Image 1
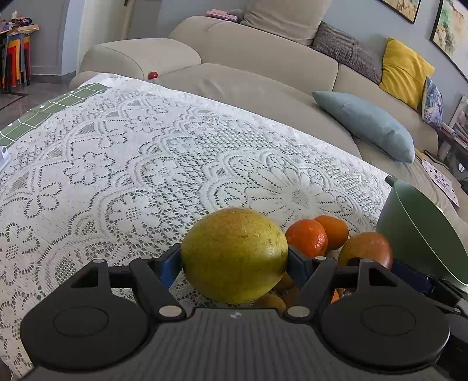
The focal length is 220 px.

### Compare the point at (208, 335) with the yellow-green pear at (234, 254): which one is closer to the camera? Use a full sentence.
Of the two, the point at (208, 335) and the yellow-green pear at (234, 254), the one nearest the camera is the point at (208, 335).

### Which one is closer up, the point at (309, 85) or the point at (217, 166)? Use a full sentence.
In this photo, of the point at (309, 85) and the point at (217, 166), the one closer to the camera is the point at (217, 166).

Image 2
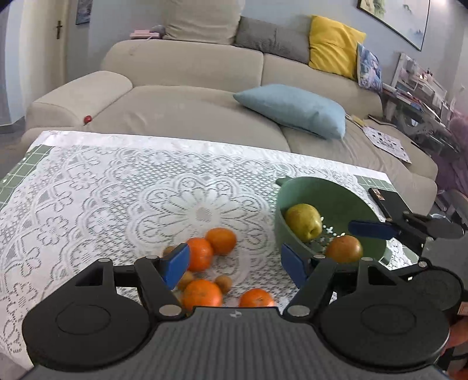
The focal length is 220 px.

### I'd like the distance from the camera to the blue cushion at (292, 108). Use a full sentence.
The blue cushion at (292, 108) sits 74.8 cm from the camera.

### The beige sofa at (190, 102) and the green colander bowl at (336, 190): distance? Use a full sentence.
In the real scene, the beige sofa at (190, 102) and the green colander bowl at (336, 190) are separated by 64.7 cm, point to point.

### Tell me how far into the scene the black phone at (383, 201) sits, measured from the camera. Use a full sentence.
The photo places the black phone at (383, 201) at a depth of 50.5 cm.

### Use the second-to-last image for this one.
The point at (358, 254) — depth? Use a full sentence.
Looking through the camera, the point at (358, 254) is about 16.5 cm away.

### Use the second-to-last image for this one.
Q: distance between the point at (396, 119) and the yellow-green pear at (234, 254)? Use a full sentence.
Between the point at (396, 119) and the yellow-green pear at (234, 254), the distance is 147.2 cm.

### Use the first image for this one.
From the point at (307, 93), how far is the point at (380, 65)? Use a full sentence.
The distance from the point at (307, 93) to the point at (380, 65) is 59.9 cm.

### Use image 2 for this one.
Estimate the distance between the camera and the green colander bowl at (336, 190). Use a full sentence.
From where the picture was taken, the green colander bowl at (336, 190) is about 37.8 cm away.

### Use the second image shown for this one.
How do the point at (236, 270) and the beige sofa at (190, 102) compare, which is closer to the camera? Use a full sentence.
Between the point at (236, 270) and the beige sofa at (190, 102), the one more in the foreground is the point at (236, 270).

